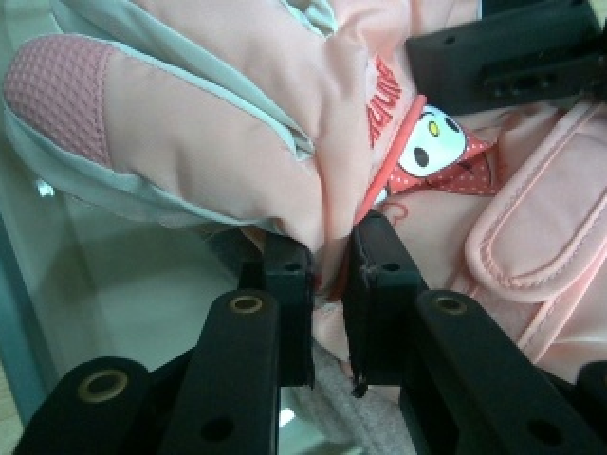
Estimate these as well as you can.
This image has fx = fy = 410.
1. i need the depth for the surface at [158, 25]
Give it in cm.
Around 7.1 cm
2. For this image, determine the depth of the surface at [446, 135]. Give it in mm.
Around 106 mm
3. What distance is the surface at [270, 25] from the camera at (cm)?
Around 7.6 cm
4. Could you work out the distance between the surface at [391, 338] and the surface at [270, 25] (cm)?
Around 6.3 cm
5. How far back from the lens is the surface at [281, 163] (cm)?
Around 7.8 cm
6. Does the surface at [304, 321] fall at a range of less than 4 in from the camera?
Yes
